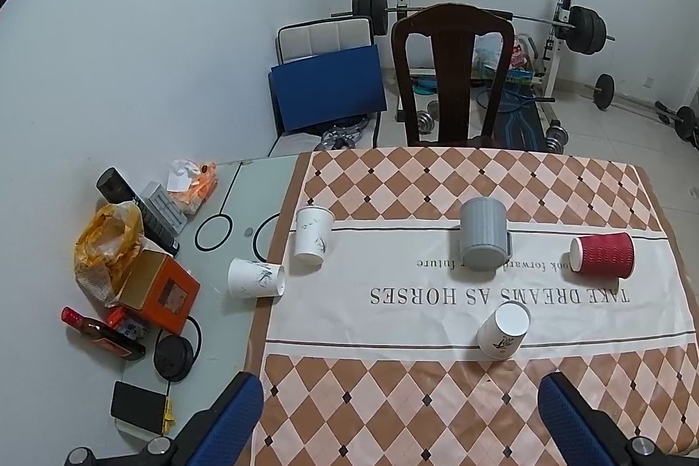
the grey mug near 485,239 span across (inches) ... 3.1
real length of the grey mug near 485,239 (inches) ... 4.5
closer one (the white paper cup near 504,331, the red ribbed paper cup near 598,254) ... white paper cup
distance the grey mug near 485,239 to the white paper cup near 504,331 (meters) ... 0.144
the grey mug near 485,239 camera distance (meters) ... 0.475
